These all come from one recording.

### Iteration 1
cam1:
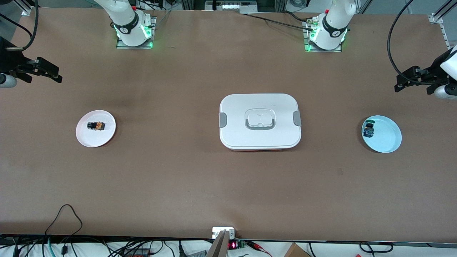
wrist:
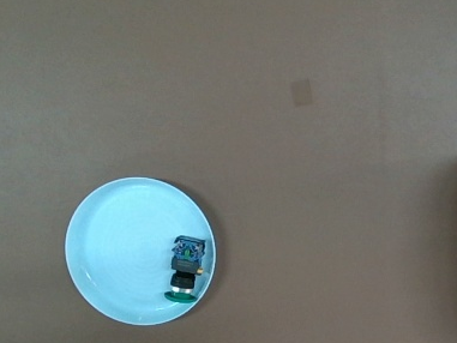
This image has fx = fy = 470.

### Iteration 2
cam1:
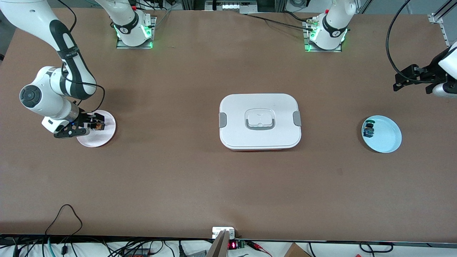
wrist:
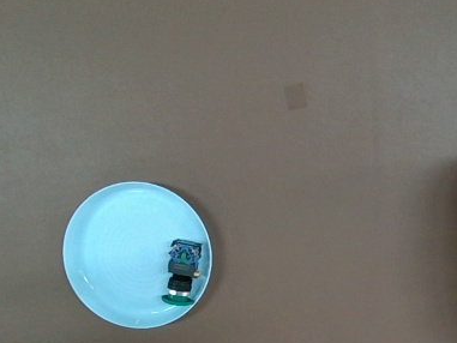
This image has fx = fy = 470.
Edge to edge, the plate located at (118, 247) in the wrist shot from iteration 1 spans 184 mm.
